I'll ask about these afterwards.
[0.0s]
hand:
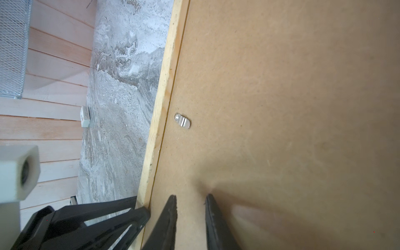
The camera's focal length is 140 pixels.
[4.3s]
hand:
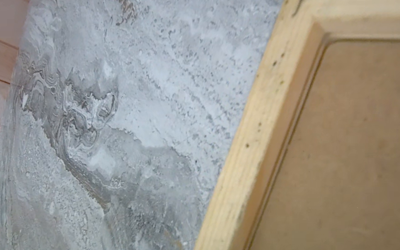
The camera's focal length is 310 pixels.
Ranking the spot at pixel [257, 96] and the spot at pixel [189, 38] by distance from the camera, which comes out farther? the spot at pixel [189, 38]
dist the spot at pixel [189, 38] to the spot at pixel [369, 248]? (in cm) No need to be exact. 12 cm
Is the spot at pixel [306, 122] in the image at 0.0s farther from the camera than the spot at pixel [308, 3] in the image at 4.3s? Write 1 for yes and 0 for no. 0
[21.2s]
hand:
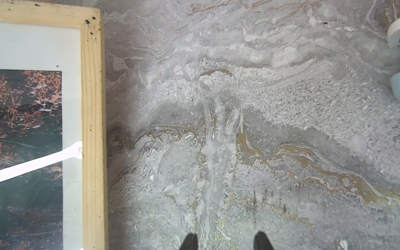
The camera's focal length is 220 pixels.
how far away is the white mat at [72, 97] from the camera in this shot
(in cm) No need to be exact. 25 cm
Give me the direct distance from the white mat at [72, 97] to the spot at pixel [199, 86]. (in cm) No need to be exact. 13 cm
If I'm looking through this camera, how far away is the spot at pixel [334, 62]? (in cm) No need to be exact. 17 cm
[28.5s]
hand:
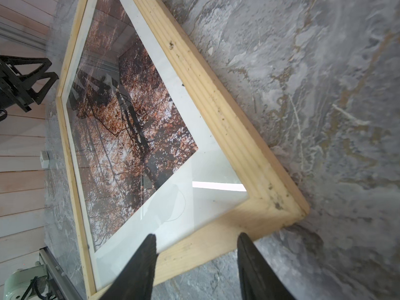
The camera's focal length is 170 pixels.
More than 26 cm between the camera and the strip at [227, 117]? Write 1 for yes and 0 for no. 0
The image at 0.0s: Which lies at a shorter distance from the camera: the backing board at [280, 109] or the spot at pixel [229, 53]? the backing board at [280, 109]
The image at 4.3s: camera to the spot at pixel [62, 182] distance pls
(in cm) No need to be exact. 24 cm
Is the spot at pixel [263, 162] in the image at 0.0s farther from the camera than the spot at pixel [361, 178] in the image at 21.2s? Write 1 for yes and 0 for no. 0
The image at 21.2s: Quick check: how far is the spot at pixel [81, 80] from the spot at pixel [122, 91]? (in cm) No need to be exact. 7 cm
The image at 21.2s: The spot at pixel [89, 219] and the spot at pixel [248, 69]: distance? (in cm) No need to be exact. 21 cm
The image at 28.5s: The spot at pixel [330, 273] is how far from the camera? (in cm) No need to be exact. 9 cm
